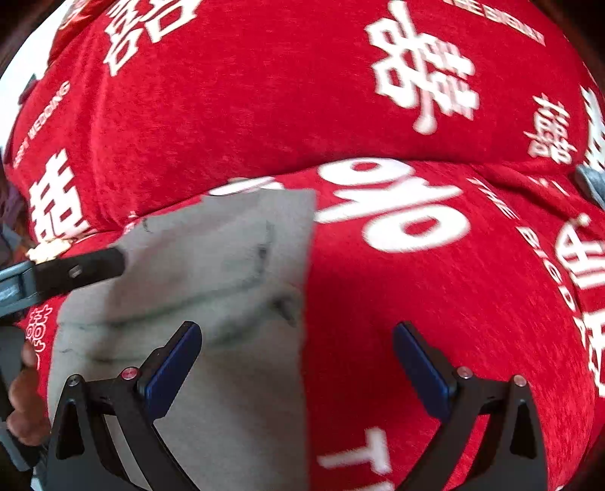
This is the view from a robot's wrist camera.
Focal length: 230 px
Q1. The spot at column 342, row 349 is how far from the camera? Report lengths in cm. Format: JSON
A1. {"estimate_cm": 14.7}

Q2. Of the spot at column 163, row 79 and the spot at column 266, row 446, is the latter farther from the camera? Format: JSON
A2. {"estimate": false}

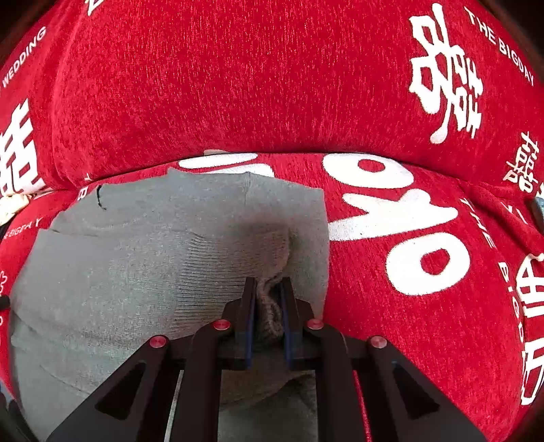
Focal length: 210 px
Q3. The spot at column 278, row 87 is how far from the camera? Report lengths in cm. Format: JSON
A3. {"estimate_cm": 16.9}

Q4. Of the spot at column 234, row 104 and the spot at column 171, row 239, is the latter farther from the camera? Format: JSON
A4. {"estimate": false}

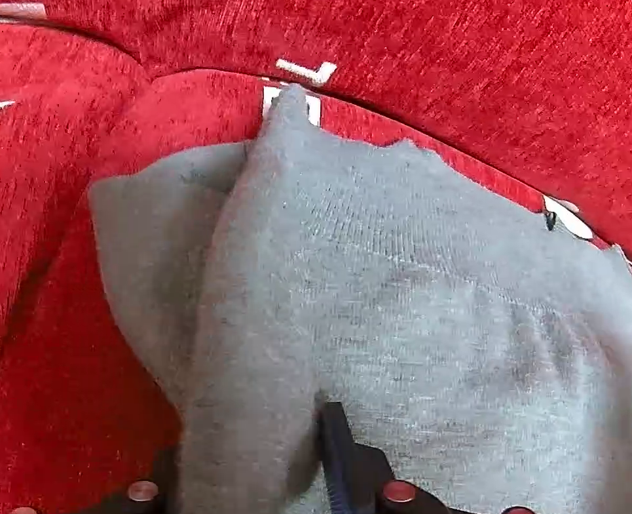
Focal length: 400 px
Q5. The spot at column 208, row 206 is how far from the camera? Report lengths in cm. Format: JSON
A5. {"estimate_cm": 15.2}

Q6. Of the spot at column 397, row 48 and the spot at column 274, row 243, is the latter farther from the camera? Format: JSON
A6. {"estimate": false}

